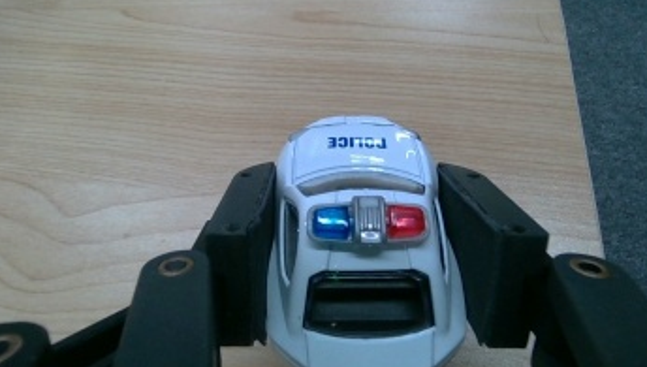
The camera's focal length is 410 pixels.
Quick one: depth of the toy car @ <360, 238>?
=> 7.7 cm
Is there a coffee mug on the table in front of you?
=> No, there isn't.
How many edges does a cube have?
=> 12 edges
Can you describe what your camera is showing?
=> A white toy police car with a blue and red light bar sits between two black gripper fingers over a light wooden table.
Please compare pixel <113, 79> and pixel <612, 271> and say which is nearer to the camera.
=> pixel <612, 271>
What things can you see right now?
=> Toy police car, black gripper fingers, wooden tabletop, dark grey floor
